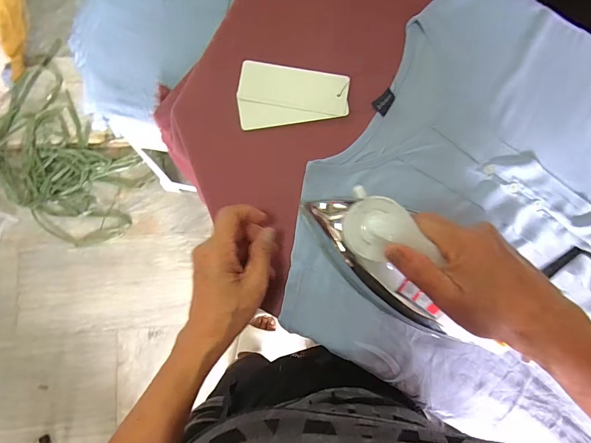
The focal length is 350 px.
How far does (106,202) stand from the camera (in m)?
1.177

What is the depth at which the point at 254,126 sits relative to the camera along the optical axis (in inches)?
15.58

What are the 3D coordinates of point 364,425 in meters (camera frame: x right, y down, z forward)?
(0.041, 0.119, 0.206)

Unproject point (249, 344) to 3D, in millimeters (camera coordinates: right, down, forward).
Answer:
(-141, 382, 1096)

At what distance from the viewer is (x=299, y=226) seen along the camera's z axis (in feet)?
1.269

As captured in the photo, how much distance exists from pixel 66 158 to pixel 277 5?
1.035 m

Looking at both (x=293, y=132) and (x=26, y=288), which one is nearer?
(x=293, y=132)

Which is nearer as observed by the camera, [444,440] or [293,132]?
[444,440]

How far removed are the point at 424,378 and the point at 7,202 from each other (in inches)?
51.88

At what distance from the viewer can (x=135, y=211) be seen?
46.40 inches

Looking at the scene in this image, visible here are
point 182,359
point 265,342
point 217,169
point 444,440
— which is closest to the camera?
point 444,440

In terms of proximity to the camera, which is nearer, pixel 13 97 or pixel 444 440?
pixel 444 440

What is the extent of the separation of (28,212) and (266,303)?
1.124 m

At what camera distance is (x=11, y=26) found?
97.9 cm

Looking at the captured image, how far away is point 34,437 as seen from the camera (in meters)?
1.060

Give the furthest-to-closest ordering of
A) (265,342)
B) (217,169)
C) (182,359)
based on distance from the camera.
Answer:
(265,342)
(217,169)
(182,359)

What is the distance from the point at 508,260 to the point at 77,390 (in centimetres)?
127.2

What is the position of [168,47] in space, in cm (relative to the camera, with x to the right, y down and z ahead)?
(-22.0, -30.2, 61.9)

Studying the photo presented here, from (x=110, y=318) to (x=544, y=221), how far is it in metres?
1.182

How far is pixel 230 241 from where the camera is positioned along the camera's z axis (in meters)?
0.313

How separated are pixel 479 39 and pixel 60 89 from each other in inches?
48.52

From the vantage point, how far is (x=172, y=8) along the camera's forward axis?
613 millimetres

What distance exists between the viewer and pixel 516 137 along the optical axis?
40.0 cm
